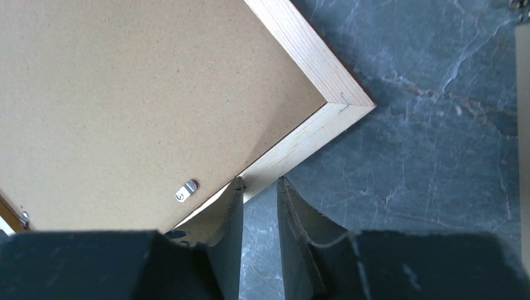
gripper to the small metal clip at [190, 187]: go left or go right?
Should be left.
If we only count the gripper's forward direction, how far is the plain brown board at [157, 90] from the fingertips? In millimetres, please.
Something like 55 millimetres.
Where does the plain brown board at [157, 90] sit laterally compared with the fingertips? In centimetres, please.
Estimate: 6.6 centimetres to the left.
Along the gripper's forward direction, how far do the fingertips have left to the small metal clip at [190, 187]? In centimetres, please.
1.6 centimetres in the pointing direction.
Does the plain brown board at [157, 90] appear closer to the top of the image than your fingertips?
Yes.
